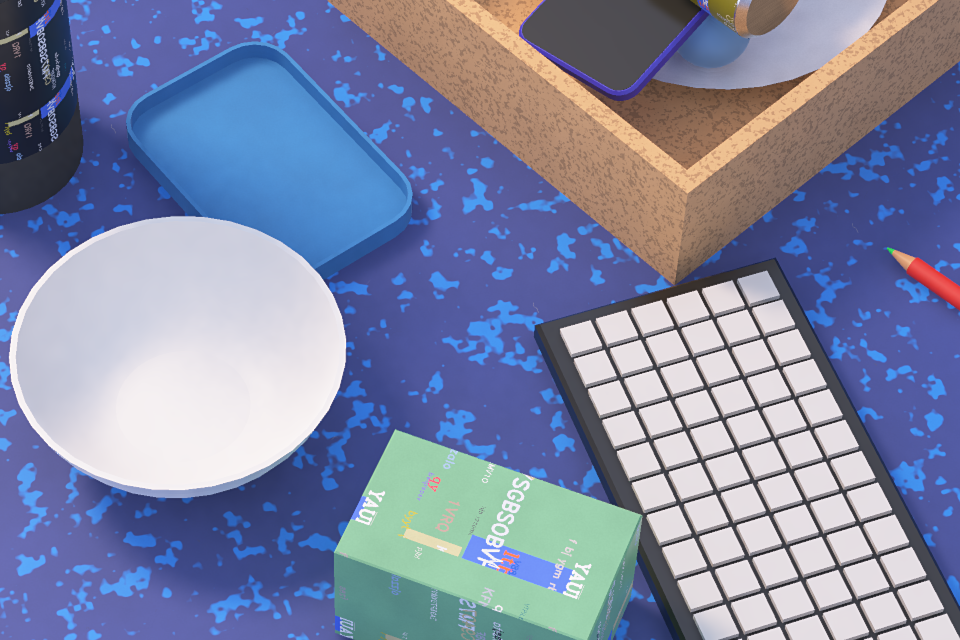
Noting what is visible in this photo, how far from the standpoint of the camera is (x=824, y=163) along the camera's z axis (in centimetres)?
153.7

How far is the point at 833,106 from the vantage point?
149.7cm

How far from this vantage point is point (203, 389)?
56.74 inches

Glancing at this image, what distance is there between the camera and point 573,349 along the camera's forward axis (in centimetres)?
144.6

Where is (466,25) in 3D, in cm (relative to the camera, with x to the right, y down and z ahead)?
(-0.7, -14.9, 150.0)

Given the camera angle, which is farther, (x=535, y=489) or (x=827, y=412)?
(x=827, y=412)

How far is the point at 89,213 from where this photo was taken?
1508 millimetres

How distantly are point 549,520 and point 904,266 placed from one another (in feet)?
0.915

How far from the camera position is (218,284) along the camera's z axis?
145.5 cm

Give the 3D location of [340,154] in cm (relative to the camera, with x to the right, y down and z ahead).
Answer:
(-7.2, -8.6, 153.1)

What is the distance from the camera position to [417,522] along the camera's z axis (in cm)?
132.0

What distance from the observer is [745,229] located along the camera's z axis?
1.515 meters

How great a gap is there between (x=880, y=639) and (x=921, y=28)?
0.340 m

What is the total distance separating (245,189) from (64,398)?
0.163 meters

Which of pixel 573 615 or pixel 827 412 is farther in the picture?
pixel 827 412

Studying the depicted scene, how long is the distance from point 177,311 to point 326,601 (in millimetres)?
175

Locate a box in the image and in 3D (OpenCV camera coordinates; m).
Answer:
(479, 554), at (0.000, 0.104, 1.311)
